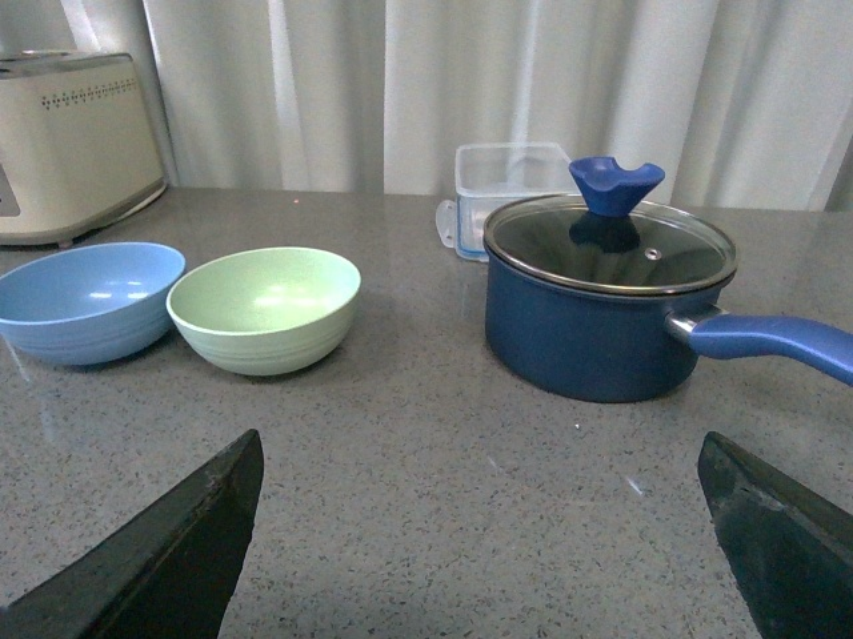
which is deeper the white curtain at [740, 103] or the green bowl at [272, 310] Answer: white curtain
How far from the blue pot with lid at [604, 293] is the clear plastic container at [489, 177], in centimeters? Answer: 45.5
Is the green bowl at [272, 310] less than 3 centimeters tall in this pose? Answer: No.
